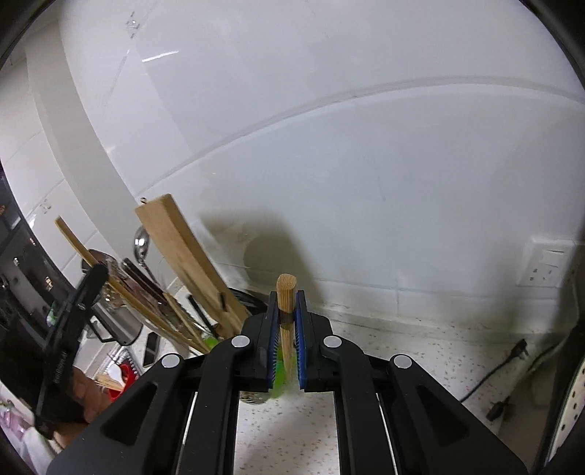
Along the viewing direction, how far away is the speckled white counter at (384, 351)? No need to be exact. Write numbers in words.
Thirty-nine centimetres

